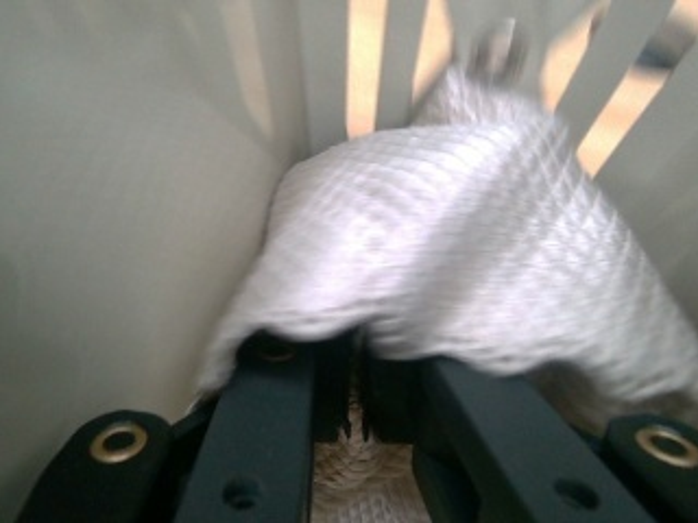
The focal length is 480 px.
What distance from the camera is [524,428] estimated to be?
0.195 feet

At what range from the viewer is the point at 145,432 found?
5.9cm

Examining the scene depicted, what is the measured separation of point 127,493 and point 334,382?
0.037 meters

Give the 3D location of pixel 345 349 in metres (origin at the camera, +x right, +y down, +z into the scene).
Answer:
(-0.001, 0.015, 0.080)

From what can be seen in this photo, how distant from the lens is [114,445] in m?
0.058

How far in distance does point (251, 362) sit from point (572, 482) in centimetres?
4.3

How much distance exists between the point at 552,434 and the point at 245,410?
1.48 inches

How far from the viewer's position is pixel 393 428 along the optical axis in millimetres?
81

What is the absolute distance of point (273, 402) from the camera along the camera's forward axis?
62 millimetres

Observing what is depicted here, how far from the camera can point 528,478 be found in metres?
0.052

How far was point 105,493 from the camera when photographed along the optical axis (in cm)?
4.9

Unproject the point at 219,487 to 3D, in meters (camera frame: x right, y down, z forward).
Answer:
(-0.014, 0.024, 0.048)

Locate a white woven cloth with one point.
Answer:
(465, 262)

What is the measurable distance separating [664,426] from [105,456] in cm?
7.0

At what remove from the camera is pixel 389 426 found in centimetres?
8.1
